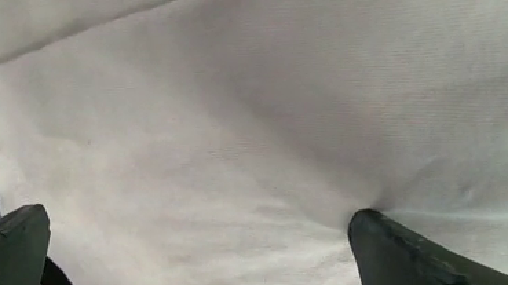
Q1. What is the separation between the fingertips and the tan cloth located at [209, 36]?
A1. Roughly 5cm

